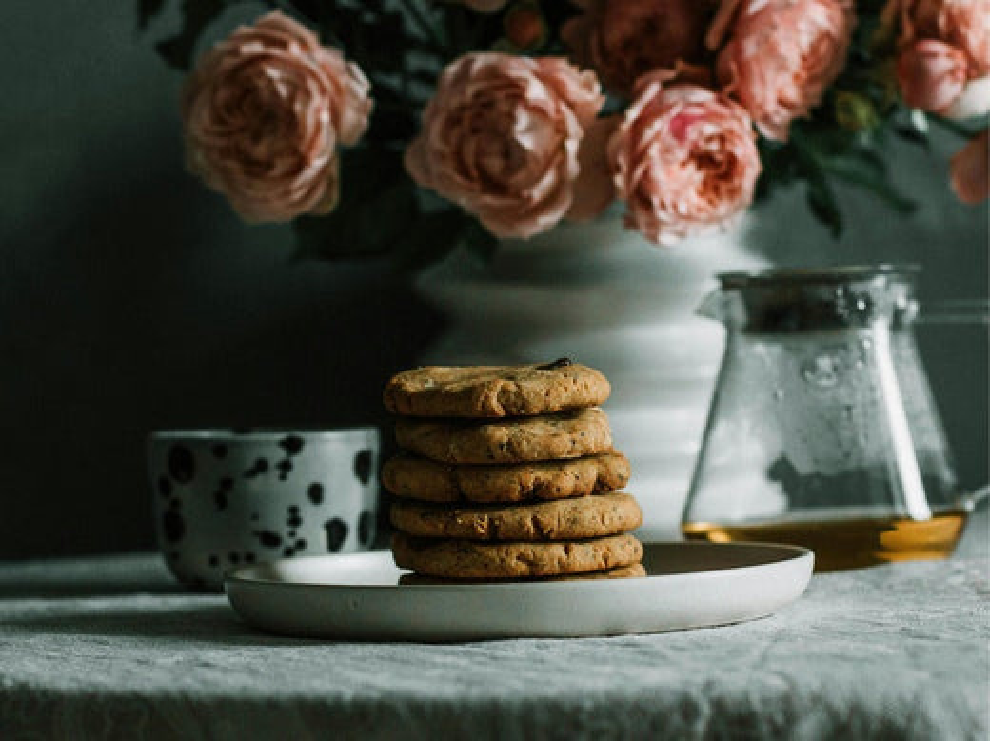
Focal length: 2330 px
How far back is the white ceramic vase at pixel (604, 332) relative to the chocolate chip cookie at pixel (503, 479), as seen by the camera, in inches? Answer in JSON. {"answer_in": 10.7}
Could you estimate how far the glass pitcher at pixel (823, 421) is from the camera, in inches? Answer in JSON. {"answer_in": 34.4}
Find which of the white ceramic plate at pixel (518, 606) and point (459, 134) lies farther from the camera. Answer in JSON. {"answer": "point (459, 134)"}
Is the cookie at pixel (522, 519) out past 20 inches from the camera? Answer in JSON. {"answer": true}
